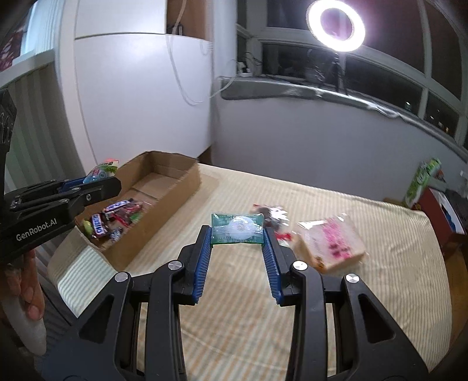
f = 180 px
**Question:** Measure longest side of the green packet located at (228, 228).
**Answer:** Roughly 1.3 inches

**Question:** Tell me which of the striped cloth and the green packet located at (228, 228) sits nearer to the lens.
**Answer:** The green packet

